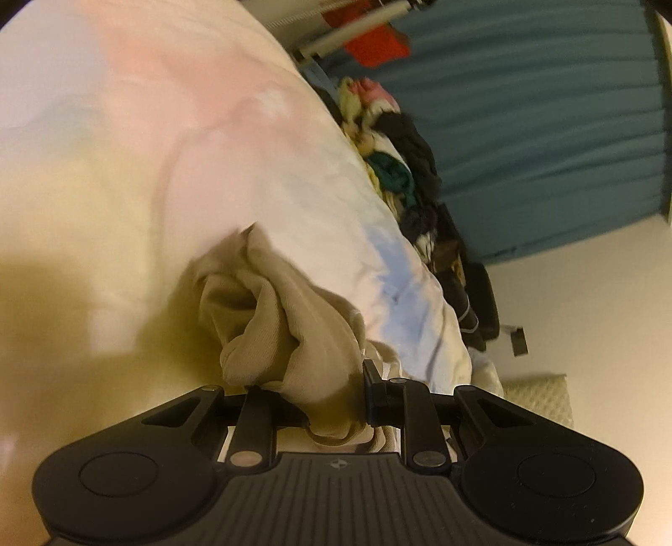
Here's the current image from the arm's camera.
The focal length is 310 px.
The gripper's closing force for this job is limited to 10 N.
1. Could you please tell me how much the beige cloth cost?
Sorry, the photo can't show that.
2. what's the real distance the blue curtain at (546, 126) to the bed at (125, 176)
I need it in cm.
163.5 cm
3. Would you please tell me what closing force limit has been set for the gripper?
The closing force limit is 10 N.
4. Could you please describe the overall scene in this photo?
The view is tilted and shows a bed-like surface covered in a pastel, multicoloured fabric, with a beige cloth bunched up between the dark jaws of a gripper. In the background there is a pile of assorted clothes or fabrics, a blue curtain and a pale wall.
